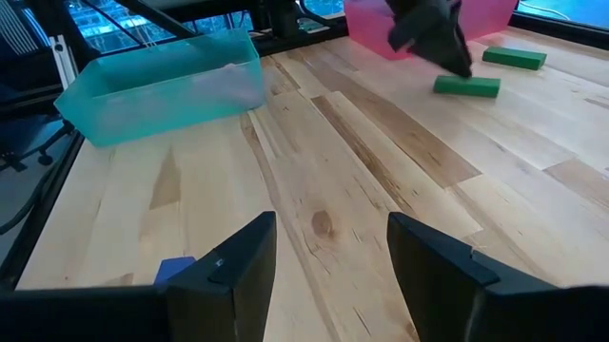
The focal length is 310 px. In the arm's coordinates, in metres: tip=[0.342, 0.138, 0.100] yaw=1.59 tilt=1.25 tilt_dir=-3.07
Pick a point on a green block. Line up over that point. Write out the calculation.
Green block: pixel (519, 58)
Where the gripper would land: below the image
Offset right in the image ≈ 0.260 m
Offset up in the image ≈ 0.351 m
Image right, in the arm's axes = (cos(yaw), sin(yaw)) = (cos(1.59), sin(1.59)) = (-0.019, 1.000)
Image up, in the arm's axes = (-sin(yaw), cos(yaw)) = (-1.000, -0.019)
Move = offset right × image right + offset up × image up = 0.260 × (-0.019, 1.000) + 0.351 × (-1.000, -0.019) = (-0.356, 0.253) m
Target = tip + move = (0.342, 0.138) + (-0.356, 0.253) = (-0.014, 0.391) m
Distance to move = √((-0.356)² + 0.253²) = 0.437 m
Lined up before the move (within 0.02 m)? 0.437 ≥ 0.02, so no
